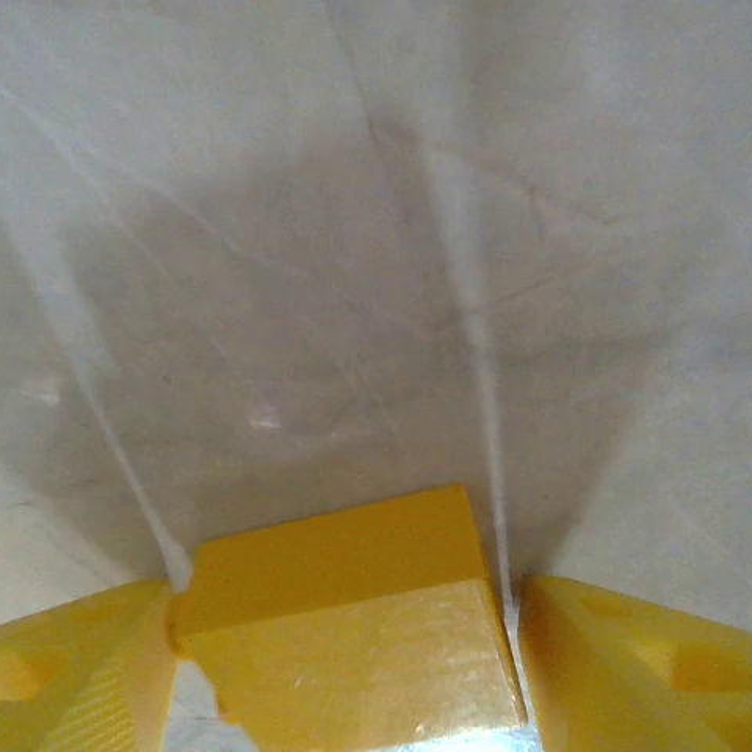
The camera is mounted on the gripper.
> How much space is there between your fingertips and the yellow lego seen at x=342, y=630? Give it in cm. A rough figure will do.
The gap is 2 centimeters.
